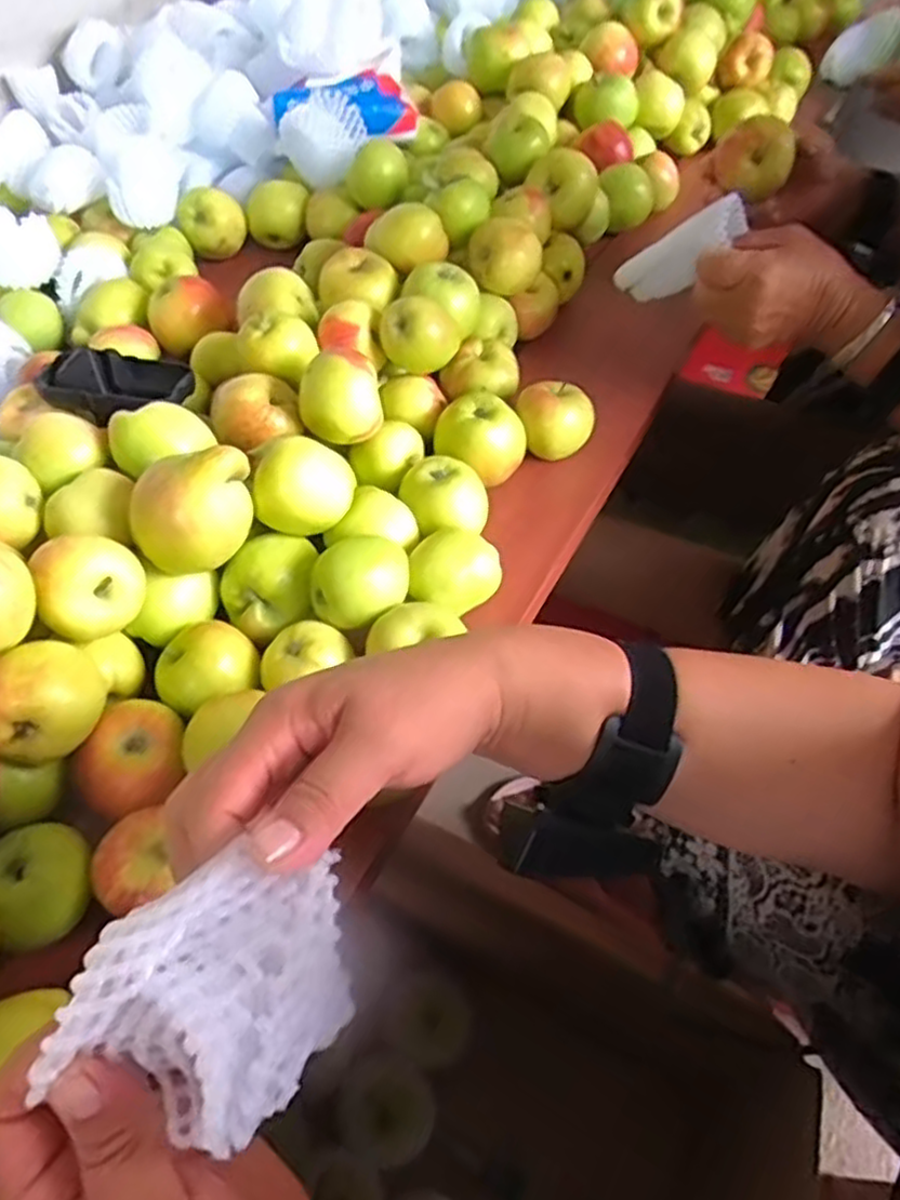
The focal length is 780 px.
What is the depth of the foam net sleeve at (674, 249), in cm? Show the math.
Edges: (618, 289), (744, 202)
Physical size ≈ 12.2 cm
Size in pixels = √((744 - 618)² + (289 - 202)²) = 153 px
Depth = focal length · physical size / size in pixels = 780 · 12.2 / 153 = 62.2 cm
